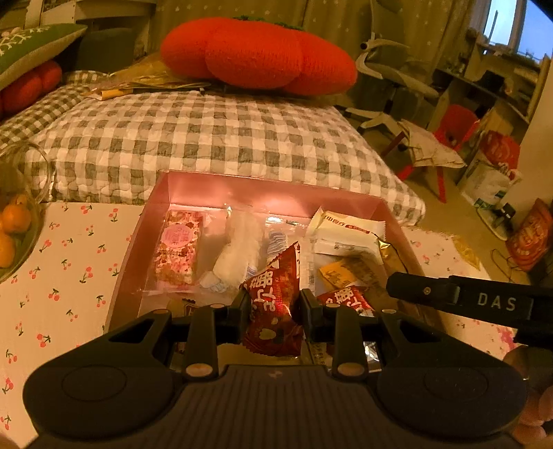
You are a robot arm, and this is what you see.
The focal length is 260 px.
| pixel (x=330, y=29) depth estimate | 133.3cm |
| red snack packet visible | True |
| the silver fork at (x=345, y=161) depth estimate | No silver fork in view |
